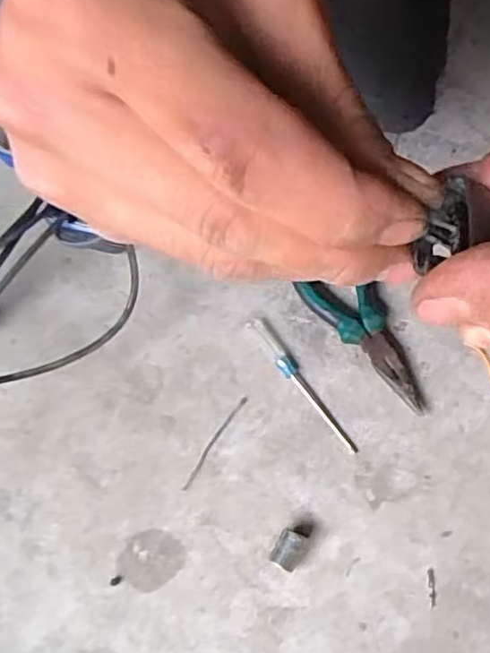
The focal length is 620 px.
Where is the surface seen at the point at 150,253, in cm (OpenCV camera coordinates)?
(-6.8, -5.4, 50.5)

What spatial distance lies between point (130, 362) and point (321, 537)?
0.624ft

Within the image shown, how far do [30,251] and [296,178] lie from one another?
39.1 cm

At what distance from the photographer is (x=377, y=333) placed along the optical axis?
441 mm

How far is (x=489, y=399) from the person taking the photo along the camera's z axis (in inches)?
16.58

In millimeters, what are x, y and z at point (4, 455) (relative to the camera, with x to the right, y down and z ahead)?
(-166, 94, 472)

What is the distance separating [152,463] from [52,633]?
0.408 ft

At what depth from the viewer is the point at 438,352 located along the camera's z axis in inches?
17.40

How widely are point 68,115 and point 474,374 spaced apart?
14.60 inches

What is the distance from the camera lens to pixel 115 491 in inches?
17.63

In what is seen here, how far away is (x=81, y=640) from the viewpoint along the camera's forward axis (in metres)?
0.415

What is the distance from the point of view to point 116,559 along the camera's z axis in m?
0.432

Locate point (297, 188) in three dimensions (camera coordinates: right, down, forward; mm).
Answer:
(11, -27, 125)

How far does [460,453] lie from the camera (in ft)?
1.359

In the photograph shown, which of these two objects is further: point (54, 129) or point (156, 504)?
point (156, 504)

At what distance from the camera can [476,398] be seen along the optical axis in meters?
0.427

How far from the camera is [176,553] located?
0.425m

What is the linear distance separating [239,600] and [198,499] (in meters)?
0.073

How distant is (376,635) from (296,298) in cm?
24.6
